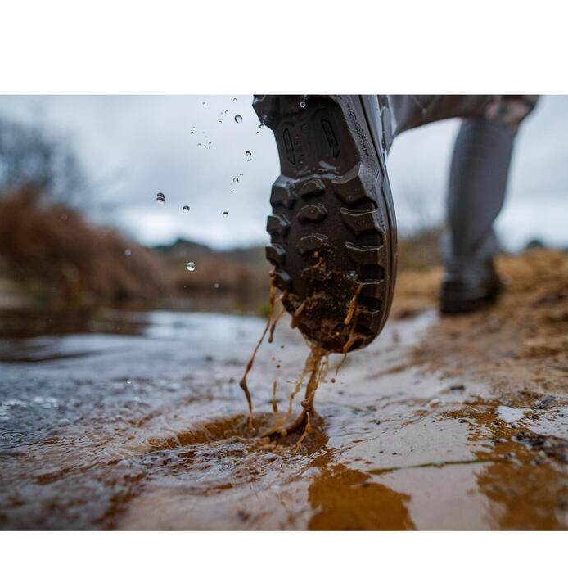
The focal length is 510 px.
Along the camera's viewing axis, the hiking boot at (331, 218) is 417 mm out.
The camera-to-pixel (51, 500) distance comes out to 330 mm.
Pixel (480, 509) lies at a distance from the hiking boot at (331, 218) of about 239 mm.
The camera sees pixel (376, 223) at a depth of 403 mm.
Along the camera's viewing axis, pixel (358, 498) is 321 mm out.
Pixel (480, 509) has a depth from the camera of 304 mm.
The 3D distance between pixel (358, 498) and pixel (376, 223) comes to 206 mm.
